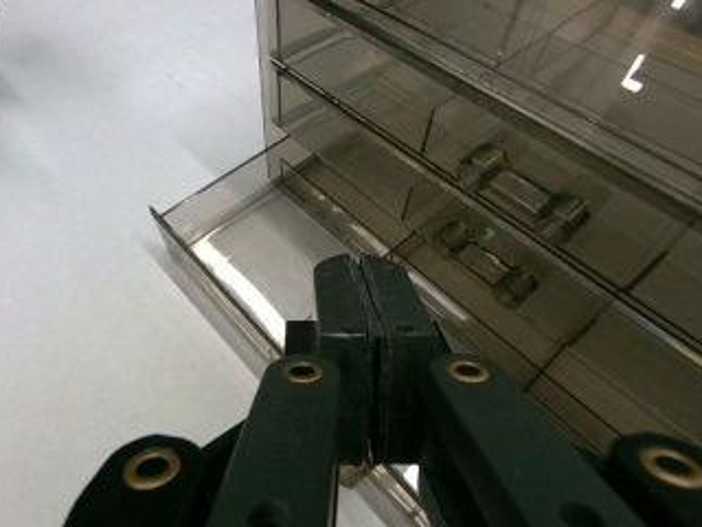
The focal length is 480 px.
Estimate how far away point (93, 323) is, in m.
0.200
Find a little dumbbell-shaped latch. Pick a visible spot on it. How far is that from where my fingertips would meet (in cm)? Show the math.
Where the fingertips would meet: pixel (350, 290), depth ≈ 11.2 cm
Little dumbbell-shaped latch: pixel (558, 214), depth ≈ 11.9 cm
Forward = object depth - fingertip depth = 11.9 - 11.2 = 0.7 cm
Right of the fingertips ≈ 5.3 cm
Down from the fingertips ≈ -1.9 cm
Distance = √(forward² + right² + down²) = √(0.7² + 5.3² + (-1.9)²) = 5.7 cm
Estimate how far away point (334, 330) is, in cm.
7.8
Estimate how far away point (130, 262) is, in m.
0.219
